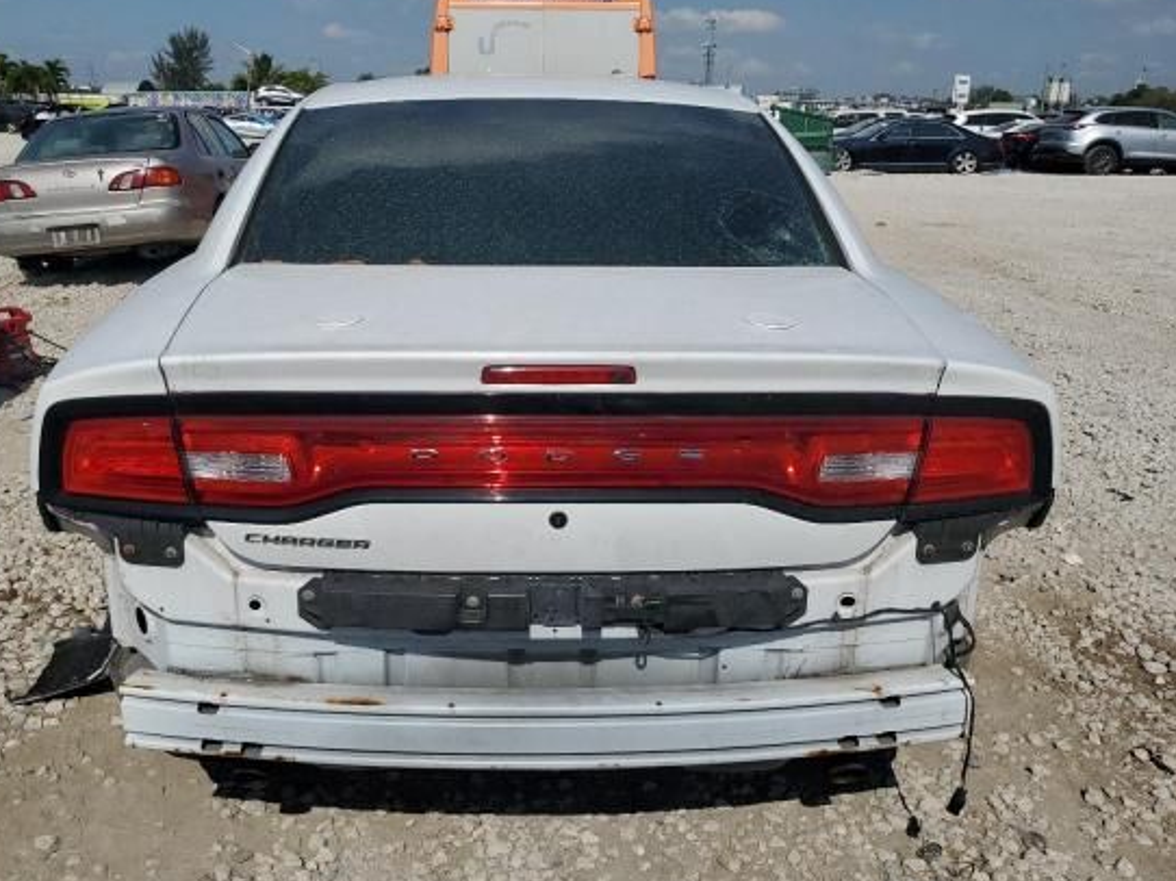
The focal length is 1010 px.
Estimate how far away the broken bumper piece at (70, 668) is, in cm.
278.8
